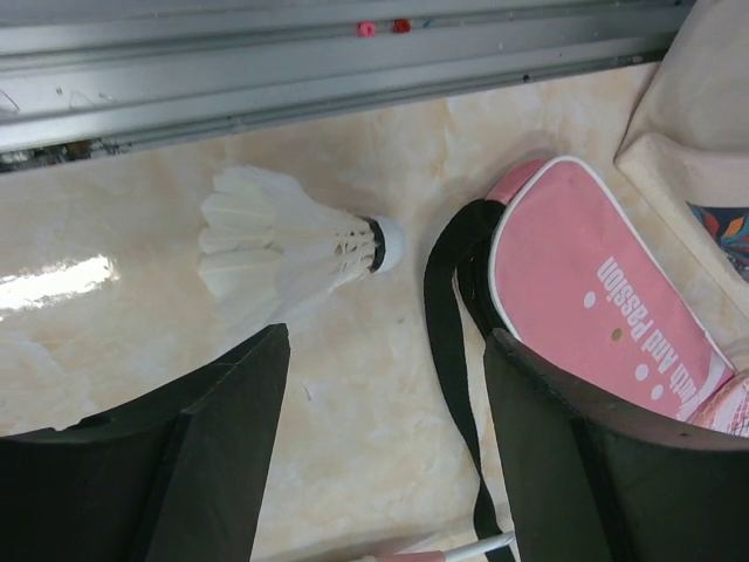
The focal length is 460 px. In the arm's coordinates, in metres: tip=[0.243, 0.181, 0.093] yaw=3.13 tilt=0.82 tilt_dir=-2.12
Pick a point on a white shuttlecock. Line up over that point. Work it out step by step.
White shuttlecock: pixel (294, 246)
Where the gripper would land: (306, 294)
Gap right in the picture ≈ -0.013 m
Gap up in the picture ≈ 0.027 m
Picture right, in the arm's axes = (cos(yaw), sin(yaw)) = (cos(3.13), sin(3.13)) = (-1.000, 0.012)
Picture up, in the arm's axes = (-sin(yaw), cos(yaw)) = (-0.012, -1.000)
Move = gap right × picture right + gap up × picture up = -0.013 × (-1.000, 0.012) + 0.027 × (-0.012, -1.000) = (0.013, -0.027) m
New position = tip + move = (0.243, 0.181) + (0.013, -0.027) = (0.256, 0.154) m
Length of the move = √(0.013² + (-0.027)²) = 0.030 m
Already lined up (within 0.02 m)? 0.030 ≥ 0.02, so no
